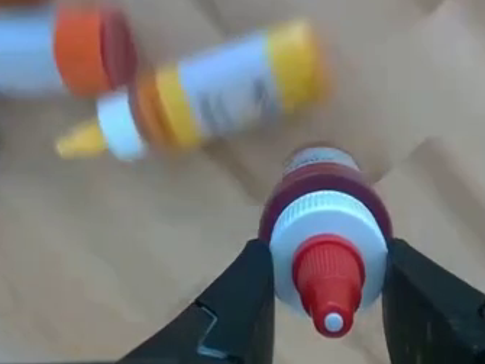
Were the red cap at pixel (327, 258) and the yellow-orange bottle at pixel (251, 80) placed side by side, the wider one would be the yellow-orange bottle.
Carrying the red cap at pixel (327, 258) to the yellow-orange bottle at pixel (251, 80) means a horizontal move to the left in the frame.
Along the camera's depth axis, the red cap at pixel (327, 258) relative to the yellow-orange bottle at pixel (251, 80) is closer.
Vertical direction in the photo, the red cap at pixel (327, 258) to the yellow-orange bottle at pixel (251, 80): up.
